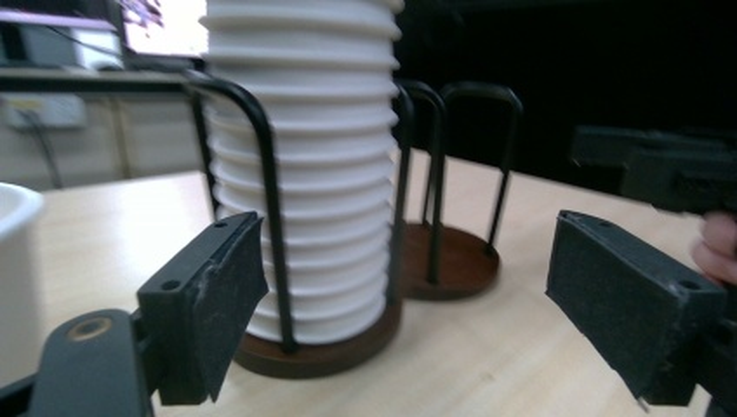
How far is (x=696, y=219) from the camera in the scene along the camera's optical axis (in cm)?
40.8

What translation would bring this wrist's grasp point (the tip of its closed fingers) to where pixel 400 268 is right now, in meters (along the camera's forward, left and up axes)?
(0.098, -0.008, -0.026)

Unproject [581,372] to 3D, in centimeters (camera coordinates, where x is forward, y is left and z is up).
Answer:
(18.9, -10.7, -8.2)

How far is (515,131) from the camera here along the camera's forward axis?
0.818ft

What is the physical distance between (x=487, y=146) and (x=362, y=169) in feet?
3.752

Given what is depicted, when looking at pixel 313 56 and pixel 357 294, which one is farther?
pixel 357 294

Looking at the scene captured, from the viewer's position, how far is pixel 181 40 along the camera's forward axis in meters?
1.547

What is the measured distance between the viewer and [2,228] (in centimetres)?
9.7

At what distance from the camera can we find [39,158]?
44.87 inches

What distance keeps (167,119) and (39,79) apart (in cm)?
37.8

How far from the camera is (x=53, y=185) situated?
3.864 feet

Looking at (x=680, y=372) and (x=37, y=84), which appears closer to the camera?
(x=680, y=372)

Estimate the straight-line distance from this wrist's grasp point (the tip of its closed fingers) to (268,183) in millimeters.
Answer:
54

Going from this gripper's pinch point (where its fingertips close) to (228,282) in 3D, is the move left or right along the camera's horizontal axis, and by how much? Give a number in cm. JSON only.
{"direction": "left", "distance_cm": 3.7}

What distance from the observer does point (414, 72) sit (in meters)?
1.545

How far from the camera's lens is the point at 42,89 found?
1040 millimetres

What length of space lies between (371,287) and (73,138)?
139.4cm

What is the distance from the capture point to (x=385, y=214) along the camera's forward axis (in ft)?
0.608

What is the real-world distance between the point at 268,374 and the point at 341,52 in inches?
5.63

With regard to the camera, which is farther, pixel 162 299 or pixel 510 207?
pixel 510 207

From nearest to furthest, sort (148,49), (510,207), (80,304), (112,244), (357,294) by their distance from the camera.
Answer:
1. (357,294)
2. (80,304)
3. (112,244)
4. (510,207)
5. (148,49)

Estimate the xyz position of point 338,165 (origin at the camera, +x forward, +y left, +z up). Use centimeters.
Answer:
(15.3, 1.2, 1.7)

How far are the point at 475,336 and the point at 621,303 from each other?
0.150 m

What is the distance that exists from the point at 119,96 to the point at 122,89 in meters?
0.100

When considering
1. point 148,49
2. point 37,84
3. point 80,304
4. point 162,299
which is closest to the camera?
point 162,299

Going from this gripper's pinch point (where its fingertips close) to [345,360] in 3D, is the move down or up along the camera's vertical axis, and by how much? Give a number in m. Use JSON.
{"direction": "down", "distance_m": 0.064}

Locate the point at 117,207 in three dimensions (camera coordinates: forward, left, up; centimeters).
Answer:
(36.8, 24.7, 0.1)
